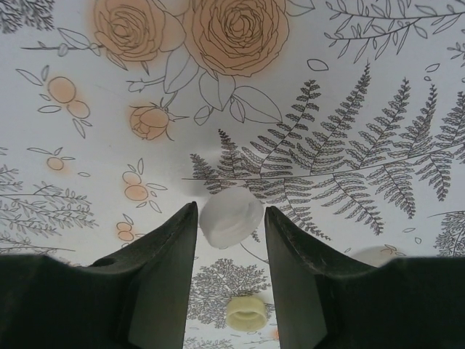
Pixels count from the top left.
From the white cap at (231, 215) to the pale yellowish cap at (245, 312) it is 105 millimetres.
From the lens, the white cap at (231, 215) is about 152 millimetres away.
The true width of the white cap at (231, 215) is 35 millimetres.
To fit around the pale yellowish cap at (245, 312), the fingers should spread 30 millimetres.
